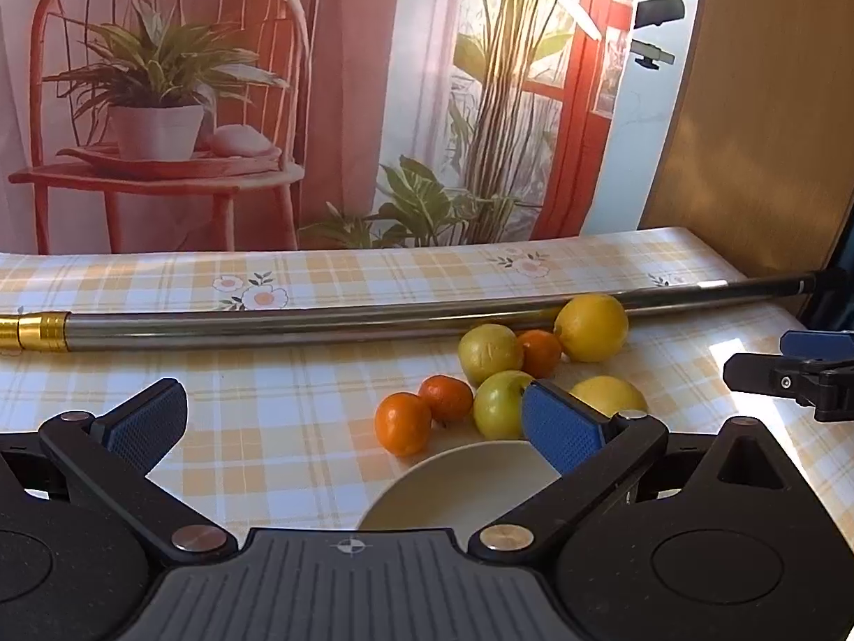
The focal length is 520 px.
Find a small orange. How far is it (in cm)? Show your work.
Location: (402, 420)
Opposite edges: (374, 424), (430, 424)
Span in pixels = 430 - 374 = 56 px
Real span ≈ 3.3 cm
Distance from the camera = focal length * real span / span in pixels = 520 * 3.3 / 56 = 30.6 cm
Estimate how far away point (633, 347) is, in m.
0.41
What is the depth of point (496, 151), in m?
0.78
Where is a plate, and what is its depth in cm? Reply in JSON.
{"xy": [460, 489], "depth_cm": 27.2}
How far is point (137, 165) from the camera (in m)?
0.72
